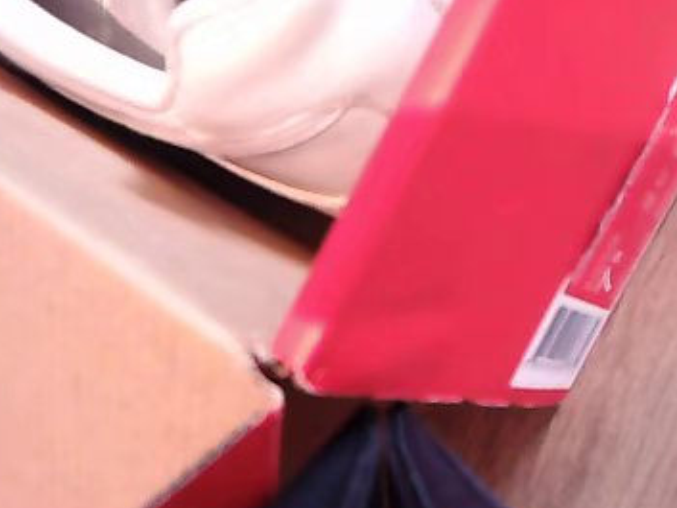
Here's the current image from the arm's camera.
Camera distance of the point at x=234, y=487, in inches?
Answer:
4.4 in
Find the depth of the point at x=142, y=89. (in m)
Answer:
0.170 m
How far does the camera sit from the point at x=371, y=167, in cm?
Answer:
10.4 cm
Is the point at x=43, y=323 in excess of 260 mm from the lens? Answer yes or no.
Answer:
no
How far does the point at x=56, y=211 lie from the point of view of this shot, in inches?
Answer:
5.2 in
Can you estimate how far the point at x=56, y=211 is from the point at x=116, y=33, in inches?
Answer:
4.6 in
